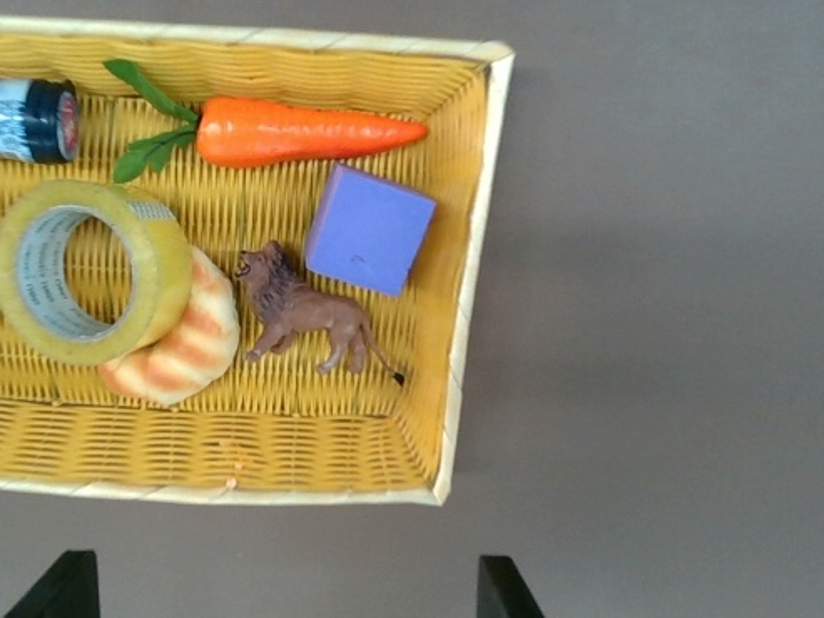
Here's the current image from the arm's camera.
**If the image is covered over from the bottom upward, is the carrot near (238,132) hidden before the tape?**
No

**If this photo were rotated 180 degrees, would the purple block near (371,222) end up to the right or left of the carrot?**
Left

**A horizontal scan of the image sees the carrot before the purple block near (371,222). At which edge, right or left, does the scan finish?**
Right

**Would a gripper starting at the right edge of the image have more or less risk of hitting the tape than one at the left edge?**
Less

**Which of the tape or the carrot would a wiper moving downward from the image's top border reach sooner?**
The carrot

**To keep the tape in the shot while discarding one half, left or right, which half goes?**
Right

